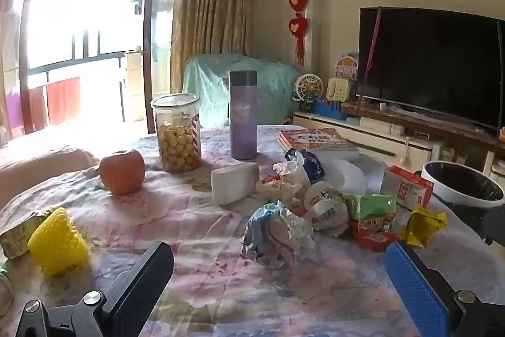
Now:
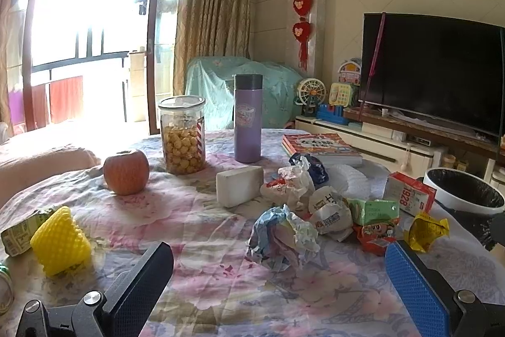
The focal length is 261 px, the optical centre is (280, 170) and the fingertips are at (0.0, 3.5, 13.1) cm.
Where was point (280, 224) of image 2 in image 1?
[273, 221]
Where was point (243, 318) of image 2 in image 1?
[238, 316]
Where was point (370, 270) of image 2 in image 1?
[367, 266]
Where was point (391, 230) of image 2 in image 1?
[387, 225]
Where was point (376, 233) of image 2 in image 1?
[373, 228]
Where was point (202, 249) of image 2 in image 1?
[198, 247]
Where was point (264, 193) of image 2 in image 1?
[259, 189]
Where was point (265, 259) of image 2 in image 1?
[260, 256]
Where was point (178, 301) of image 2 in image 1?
[173, 300]
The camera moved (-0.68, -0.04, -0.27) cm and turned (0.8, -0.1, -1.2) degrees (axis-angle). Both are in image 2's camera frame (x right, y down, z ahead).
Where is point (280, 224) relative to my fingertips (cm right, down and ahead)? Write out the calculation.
Same point in image 1: (273, 221)
Lens distortion: small
Corrected for the turn = (273, 221) rotated by (-0.8, 0.1, 1.2) degrees = (272, 225)
Shift in x = 272 - 280 = -8 px, too small to triangulate
Estimated depth ≈ 26.8 cm
Right of the camera ≈ -0.1 cm
Down from the camera ≈ 5.7 cm
Offset = (right, down, depth) - fingertips = (-0.1, 5.7, 26.8) - (0.0, 3.5, 13.1) = (-0.1, 2.2, 13.7) cm
Would closing now pinch that exact spot? no
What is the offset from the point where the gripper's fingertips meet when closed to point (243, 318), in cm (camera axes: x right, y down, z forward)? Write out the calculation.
Same point in image 1: (238, 316)
Lens distortion: too large to triangulate
Estimated depth ≈ 21.5 cm
Right of the camera ≈ -3.5 cm
Down from the camera ≈ 14.0 cm
Offset = (right, down, depth) - fingertips = (-3.5, 14.0, 21.5) - (0.0, 3.5, 13.1) = (-3.5, 10.5, 8.4) cm
Would closing now pinch that exact spot? no
